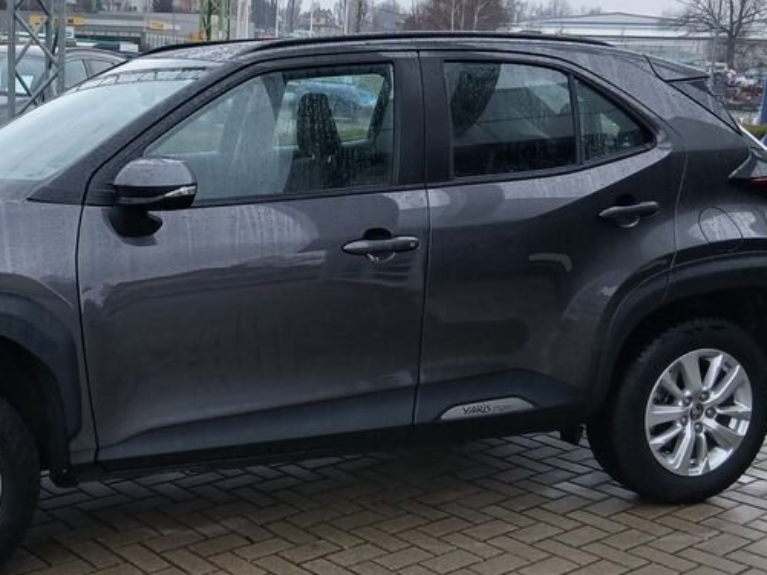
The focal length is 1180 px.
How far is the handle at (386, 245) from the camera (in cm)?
341.7
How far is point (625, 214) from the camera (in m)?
3.72
